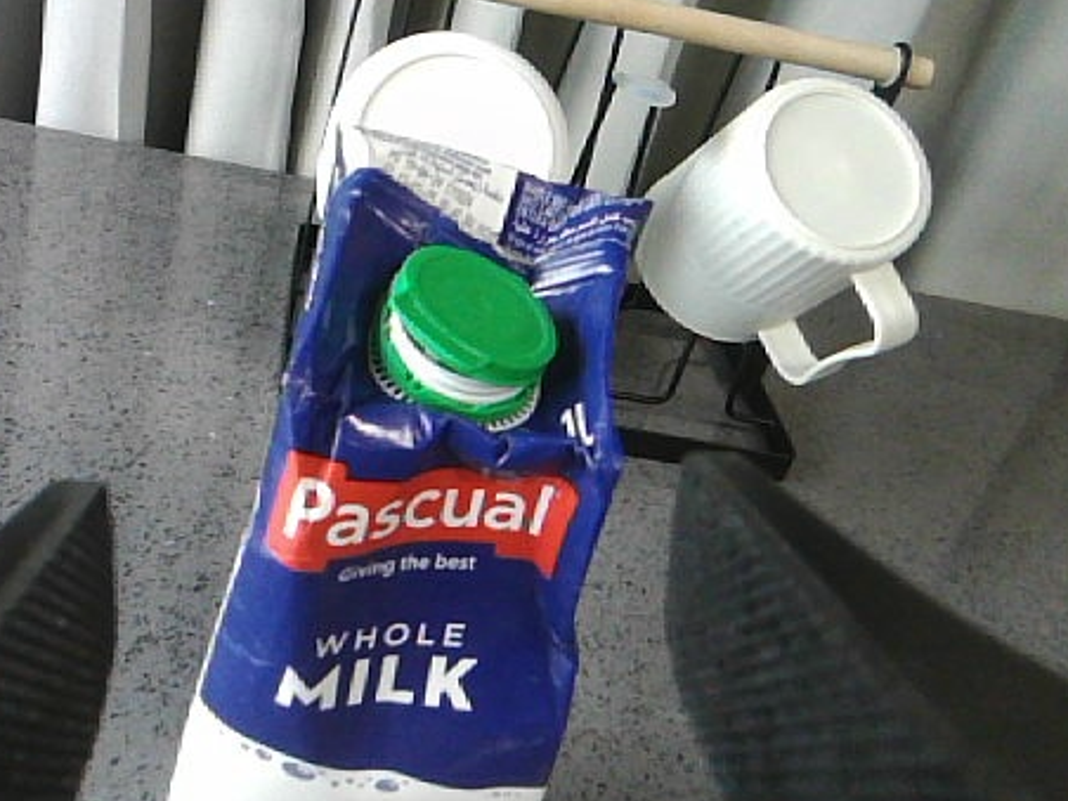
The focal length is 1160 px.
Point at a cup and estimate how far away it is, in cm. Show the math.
Location: (795, 206)
Edge pixels: (697, 332), (917, 149)
Size in the image = √((917 − 697)² + (332 − 149)²) = 286 px
Physical size ≈ 11.3 cm
Distance from the camera = focal length × physical size ÷ size in the image = 1160 × 11.3 ÷ 286 = 45.8 cm
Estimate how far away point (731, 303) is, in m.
0.463
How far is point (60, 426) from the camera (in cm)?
43.6
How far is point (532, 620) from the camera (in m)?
0.206
